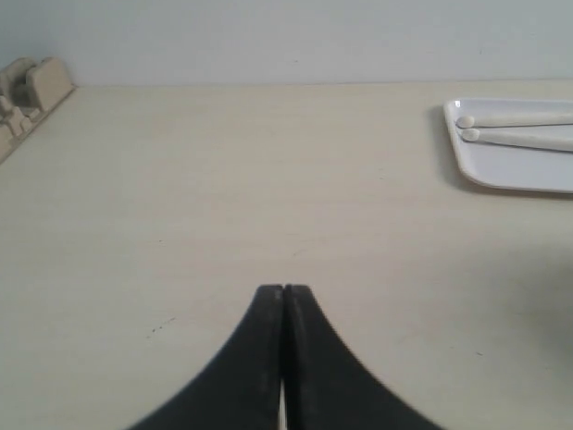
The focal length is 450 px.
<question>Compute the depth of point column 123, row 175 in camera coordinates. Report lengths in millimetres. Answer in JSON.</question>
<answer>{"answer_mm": 487}</answer>
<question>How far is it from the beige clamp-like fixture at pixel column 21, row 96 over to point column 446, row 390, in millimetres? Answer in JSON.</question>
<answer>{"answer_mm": 618}</answer>
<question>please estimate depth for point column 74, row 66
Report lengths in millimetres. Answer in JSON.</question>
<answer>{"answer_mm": 652}</answer>
